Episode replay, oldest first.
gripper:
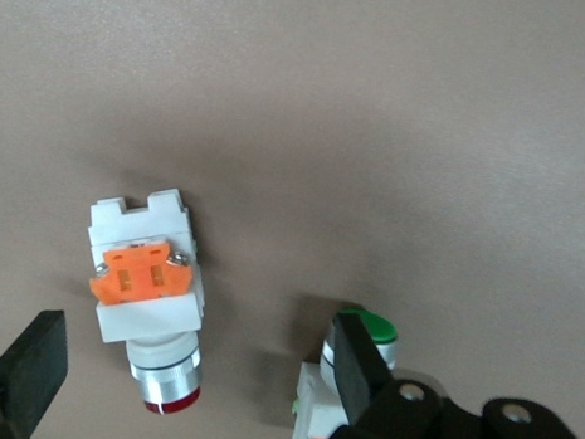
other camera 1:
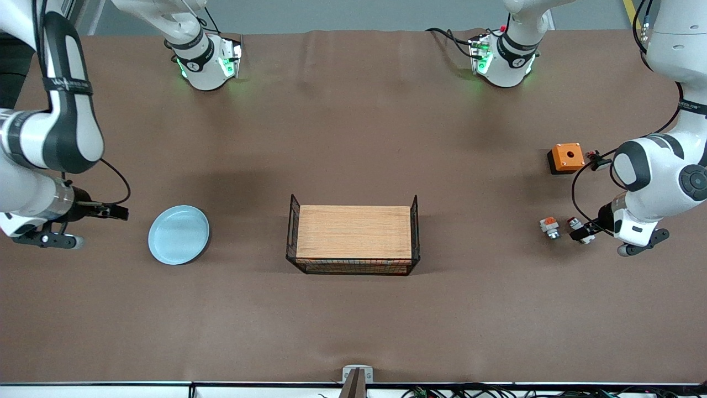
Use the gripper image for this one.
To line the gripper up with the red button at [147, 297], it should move 0.02 m to the left and 0.01 m up.
